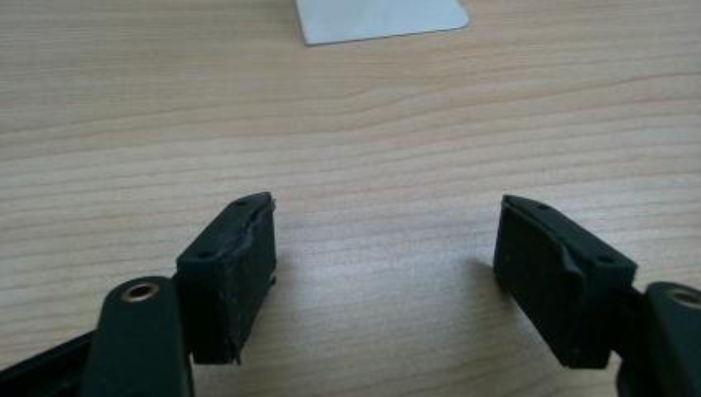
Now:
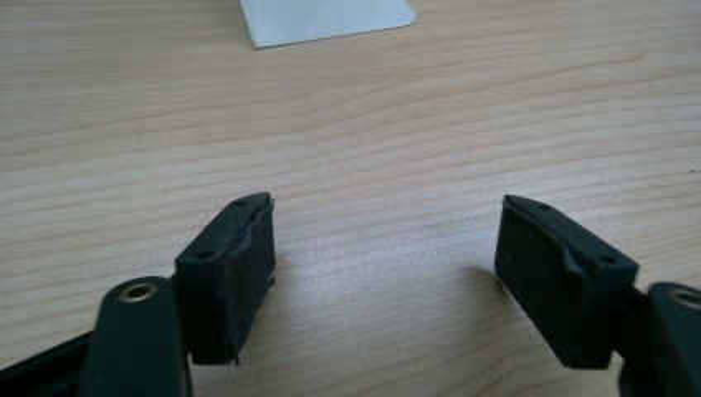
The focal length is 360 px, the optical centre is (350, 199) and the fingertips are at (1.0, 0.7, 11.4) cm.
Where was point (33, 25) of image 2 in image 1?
[102, 16]
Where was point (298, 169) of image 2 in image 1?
[345, 167]
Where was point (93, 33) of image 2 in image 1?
[154, 25]
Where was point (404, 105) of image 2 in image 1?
[453, 108]
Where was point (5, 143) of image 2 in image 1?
[72, 125]
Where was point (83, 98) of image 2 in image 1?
[142, 86]
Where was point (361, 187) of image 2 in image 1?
[406, 189]
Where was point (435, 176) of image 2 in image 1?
[482, 182]
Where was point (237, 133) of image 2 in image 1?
[286, 127]
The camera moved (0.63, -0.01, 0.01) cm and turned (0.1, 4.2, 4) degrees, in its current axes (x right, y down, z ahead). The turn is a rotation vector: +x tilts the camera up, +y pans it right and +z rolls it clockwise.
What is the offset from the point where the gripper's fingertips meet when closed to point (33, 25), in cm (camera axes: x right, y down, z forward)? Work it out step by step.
In image 1: (102, 16)
Lens distortion: small, but the parallax is too slight for a reliable depth
Estimated depth ≈ 16.9 cm
Right of the camera = (x − centre x) × depth ÷ focal length = (33 − 350) × 16.9 ÷ 360 = -14.9 cm
Down from the camera = (y − centre y) × depth ÷ focal length = (25 − 199) × 16.9 ÷ 360 = -8.2 cm
Offset = (right, down, depth) − fingertips = (-14.9, -8.2, 16.9) − (1.0, 0.7, 11.4) = (-15.9, -8.9, 5.5) cm
Between the fingers? no
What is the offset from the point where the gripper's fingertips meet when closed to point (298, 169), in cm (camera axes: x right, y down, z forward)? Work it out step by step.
In image 1: (345, 167)
Lens distortion: small
Without the rotation = (345, 167) rotated by (-0.1, -4.2, -4) degrees = (316, 169)
Disparity in x = 316 − 298 = 18 px
Pixels from centre = 316 − 350 = -34 px
Depth = (focal length × move right − pixels from centre × move ahead) ÷ disparity = (360 × 0.63 − (-34) × 0.01) ÷ 18 = (226.8 − (-0.34)) ÷ 18 = 227.14 ÷ 18 = 12.6 cm
Right of the camera = (x − centre x) × depth ÷ focal length = (298 − 350) × 12.6 ÷ 360 = -1.8 cm
Down from the camera = (y − centre y) × depth ÷ focal length = (169 − 199) × 12.6 ÷ 360 = -1.1 cm
Offset = (right, down, depth) − fingertips = (-1.8, -1.1, 12.6) − (1.0, 0.7, 11.4) = (-2.8, -1.8, 1.2) cm
Between the fingers? no
